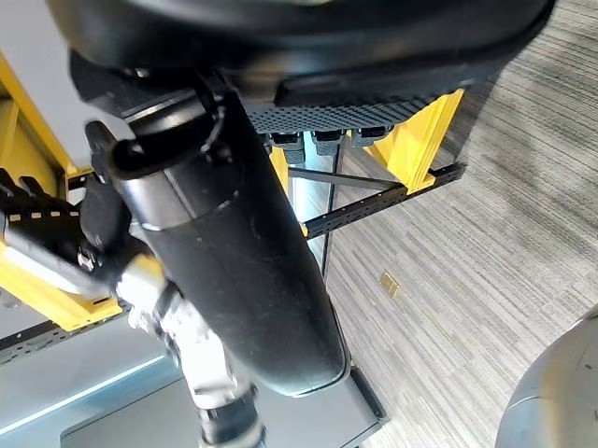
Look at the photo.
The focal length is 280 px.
Relative to the camera, the spot at <251, 275> sits at a depth of 2.5in.
Between the spot at <533, 77> and the spot at <209, 288>, the one closer to the camera is the spot at <209, 288>.
Relative to the camera, the spot at <407, 306> sits at a depth of 48.2in.
The spot at <577, 175> appears at a camera distance of 23.4in.
A straight line from the spot at <533, 77> to the spot at <525, 234> would be 14.4in long.
